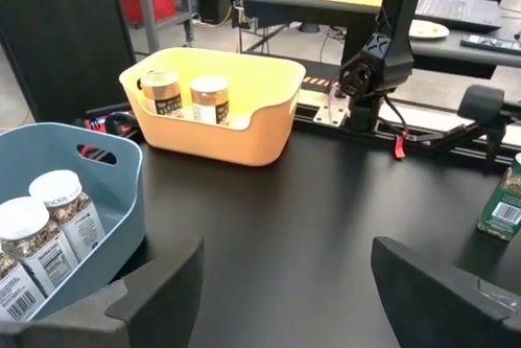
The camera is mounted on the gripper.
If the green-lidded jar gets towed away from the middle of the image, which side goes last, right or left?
Left.
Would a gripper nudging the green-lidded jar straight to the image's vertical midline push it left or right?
Left.
